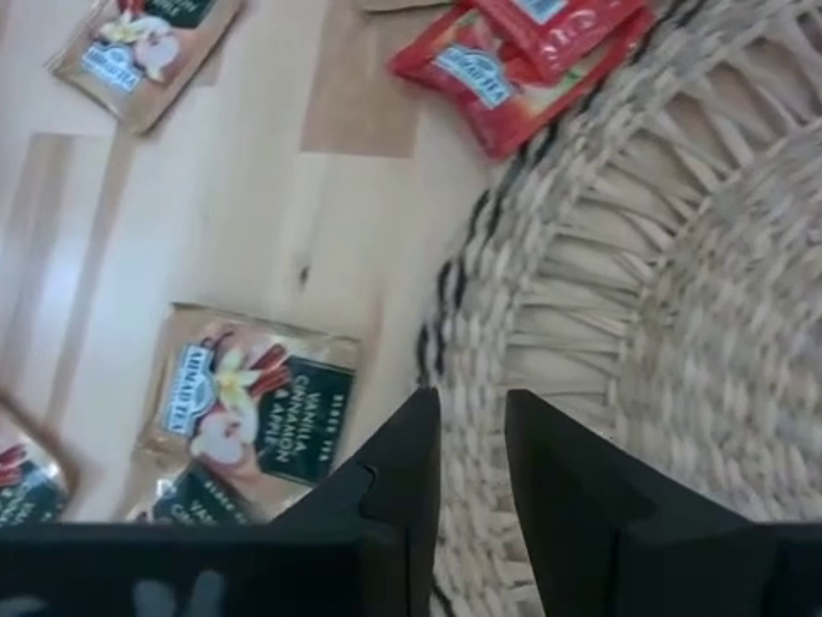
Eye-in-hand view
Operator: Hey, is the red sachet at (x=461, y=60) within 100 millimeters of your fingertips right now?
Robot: Nope.
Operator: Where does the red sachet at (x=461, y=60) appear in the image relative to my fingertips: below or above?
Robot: Above.
